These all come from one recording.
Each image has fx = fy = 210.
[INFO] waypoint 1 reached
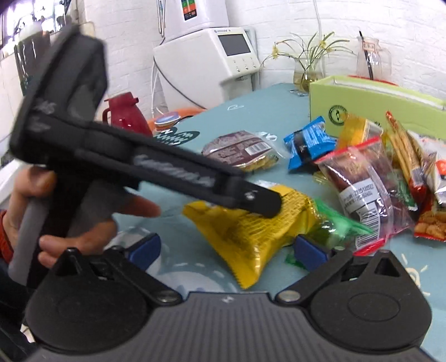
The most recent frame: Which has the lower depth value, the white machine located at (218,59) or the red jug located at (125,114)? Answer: The red jug
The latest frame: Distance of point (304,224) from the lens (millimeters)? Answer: 150 millimetres
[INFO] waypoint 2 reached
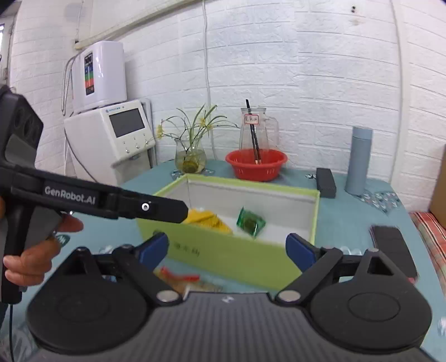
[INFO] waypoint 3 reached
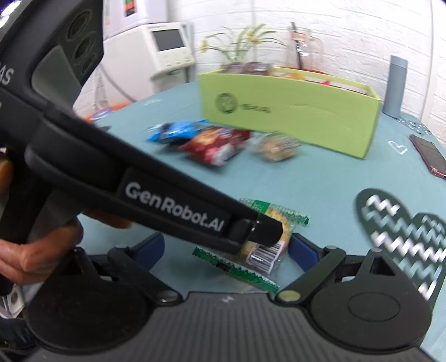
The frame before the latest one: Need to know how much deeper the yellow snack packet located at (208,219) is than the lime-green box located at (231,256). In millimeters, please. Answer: 119 millimetres
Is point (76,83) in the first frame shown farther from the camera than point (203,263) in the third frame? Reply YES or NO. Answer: NO
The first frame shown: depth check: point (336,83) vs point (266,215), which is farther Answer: Point (336,83)
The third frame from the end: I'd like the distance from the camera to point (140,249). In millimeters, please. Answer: 98 millimetres
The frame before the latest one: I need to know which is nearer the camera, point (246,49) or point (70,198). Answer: Point (70,198)
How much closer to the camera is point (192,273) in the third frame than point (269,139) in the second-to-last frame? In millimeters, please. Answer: 466 millimetres
